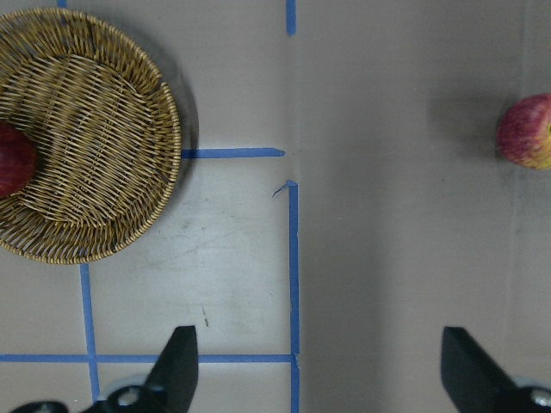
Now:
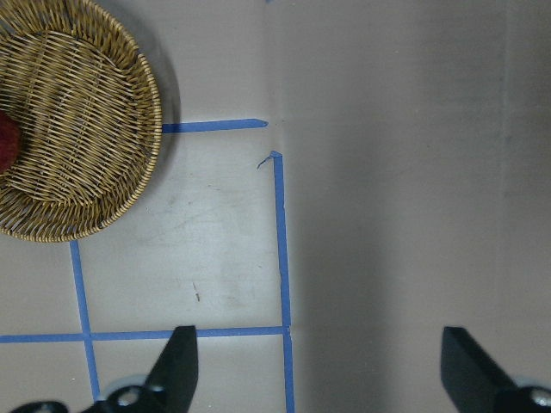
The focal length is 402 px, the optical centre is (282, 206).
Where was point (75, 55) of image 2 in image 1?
[96, 79]
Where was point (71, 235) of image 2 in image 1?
[84, 257]
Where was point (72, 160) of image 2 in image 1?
[87, 182]
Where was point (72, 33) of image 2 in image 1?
[95, 57]
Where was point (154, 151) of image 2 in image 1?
[172, 178]
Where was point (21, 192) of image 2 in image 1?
[33, 211]
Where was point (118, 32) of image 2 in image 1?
[142, 60]
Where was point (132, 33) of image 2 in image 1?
[155, 61]
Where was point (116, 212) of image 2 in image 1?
[130, 237]
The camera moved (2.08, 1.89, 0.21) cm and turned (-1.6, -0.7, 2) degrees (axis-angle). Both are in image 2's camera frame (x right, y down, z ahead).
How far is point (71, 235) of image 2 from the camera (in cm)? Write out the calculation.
Match in image 1: (84, 257)
Lens distortion: small
Without the rotation = (84, 257) rotated by (1.6, 0.7, -2) degrees = (92, 252)
Disparity in x = 92 - 71 = 21 px
Pixels from centre = 92 - 282 = -190 px
Depth = (focal length × move right - pixels from centre × move ahead) / disparity = (402 × 2.08 - (-190) × 0.21) / 21 = (836.16 - (-39.9)) / 21 = 876.06 / 21 = 41.7 cm
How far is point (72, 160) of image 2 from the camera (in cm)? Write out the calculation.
Match in image 1: (87, 182)
Lens distortion: small
Without the rotation = (87, 182) rotated by (1.6, 0.7, -2) degrees = (92, 178)
Disparity in x = 92 - 72 = 20 px
Pixels from centre = 92 - 282 = -190 px
Depth = (focal length × move right - pixels from centre × move ahead) / disparity = (402 × 2.08 - (-190) × 0.21) / 20 = (836.16 - (-39.9)) / 20 = 876.06 / 20 = 43.8 cm
